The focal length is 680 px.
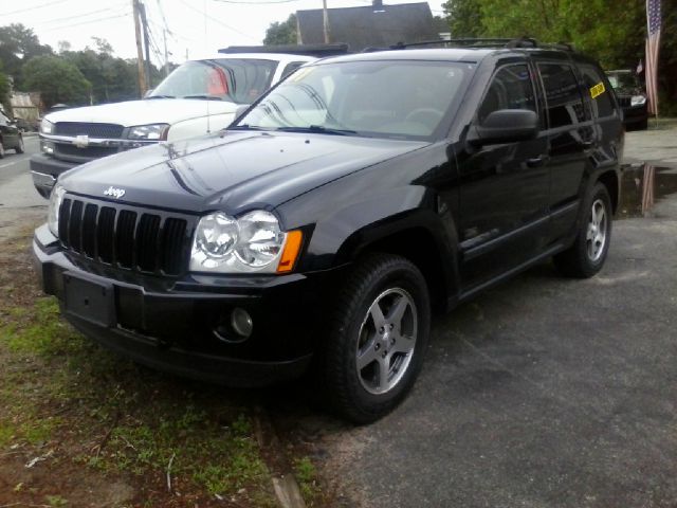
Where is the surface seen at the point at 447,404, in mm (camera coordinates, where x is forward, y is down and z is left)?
(3400, 752, -546)

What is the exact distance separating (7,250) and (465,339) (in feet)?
13.7

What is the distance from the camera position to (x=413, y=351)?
11.3ft

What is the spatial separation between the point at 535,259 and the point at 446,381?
1341 millimetres

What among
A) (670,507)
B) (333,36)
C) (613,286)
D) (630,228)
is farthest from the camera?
(333,36)

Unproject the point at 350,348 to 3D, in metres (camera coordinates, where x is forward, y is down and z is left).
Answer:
(2.96, 0.41, -0.05)

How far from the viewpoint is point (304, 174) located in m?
3.05

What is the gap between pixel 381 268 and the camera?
122 inches

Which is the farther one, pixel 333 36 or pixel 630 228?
pixel 333 36

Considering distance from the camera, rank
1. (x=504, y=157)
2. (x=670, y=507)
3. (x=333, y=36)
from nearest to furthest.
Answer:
(x=670, y=507), (x=504, y=157), (x=333, y=36)

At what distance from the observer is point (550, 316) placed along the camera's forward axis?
4.64 meters

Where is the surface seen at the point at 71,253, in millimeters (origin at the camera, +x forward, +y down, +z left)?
(3277, -3, 1285)

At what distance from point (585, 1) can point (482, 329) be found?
945 inches

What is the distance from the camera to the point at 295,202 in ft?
9.25

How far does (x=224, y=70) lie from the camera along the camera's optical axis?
7.96 m

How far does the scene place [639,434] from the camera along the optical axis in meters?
3.10

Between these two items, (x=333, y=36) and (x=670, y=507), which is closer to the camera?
(x=670, y=507)

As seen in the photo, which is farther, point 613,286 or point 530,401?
point 613,286

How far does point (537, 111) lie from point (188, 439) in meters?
3.09

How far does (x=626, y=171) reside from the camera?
37.4ft

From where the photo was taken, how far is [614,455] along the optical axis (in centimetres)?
294

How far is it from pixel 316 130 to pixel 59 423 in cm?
211

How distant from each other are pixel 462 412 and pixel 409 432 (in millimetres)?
326
